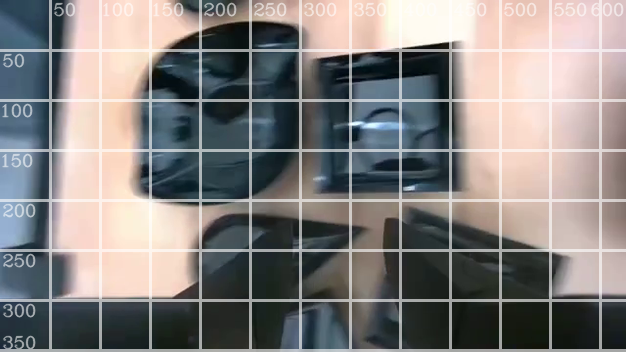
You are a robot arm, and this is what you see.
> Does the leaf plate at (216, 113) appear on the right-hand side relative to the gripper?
No.
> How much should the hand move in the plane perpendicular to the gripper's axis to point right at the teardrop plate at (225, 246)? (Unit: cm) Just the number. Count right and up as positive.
[-5.4, -3.3]
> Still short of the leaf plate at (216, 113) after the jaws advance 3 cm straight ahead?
Yes.
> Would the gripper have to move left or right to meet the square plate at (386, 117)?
right
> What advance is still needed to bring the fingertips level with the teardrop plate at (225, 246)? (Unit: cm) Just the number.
4.2
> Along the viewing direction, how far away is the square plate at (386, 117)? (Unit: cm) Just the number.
14.3
